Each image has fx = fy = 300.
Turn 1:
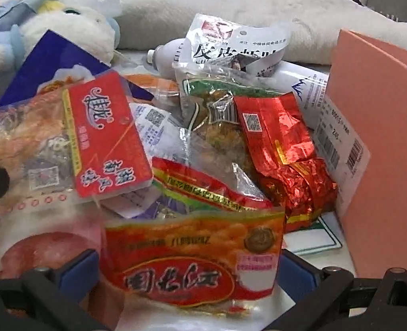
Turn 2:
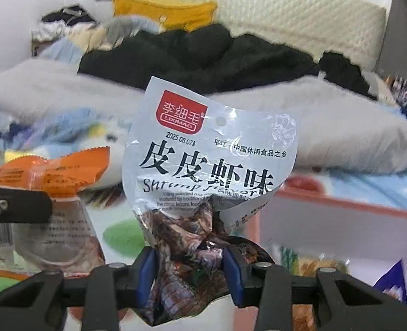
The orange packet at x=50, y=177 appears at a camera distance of 16.0 cm.
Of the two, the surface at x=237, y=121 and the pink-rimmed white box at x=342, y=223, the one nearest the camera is the surface at x=237, y=121.
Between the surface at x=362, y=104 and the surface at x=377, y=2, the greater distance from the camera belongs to the surface at x=377, y=2.
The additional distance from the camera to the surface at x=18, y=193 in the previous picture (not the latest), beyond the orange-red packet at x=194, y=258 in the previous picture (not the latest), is 4.8 cm.
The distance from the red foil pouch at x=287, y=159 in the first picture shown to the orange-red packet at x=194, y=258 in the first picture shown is 11.7 cm.
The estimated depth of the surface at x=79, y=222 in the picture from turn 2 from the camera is 16.2 cm.
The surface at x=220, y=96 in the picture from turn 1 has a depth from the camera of 21.7 cm.
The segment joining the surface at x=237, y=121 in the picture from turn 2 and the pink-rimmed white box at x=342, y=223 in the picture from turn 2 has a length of 32.9 cm.
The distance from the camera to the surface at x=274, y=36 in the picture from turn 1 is 29.0 cm.
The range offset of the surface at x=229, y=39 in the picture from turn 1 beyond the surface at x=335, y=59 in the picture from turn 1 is 8.9 cm.
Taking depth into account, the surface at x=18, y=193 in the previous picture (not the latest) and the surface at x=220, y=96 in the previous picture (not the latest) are 15.9 cm apart.
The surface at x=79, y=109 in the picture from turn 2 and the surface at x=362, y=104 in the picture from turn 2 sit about 80.2 cm from each other.
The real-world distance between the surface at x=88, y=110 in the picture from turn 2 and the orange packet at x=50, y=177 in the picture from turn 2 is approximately 41.1 cm.
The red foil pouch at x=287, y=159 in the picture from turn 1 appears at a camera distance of 20.7 cm.
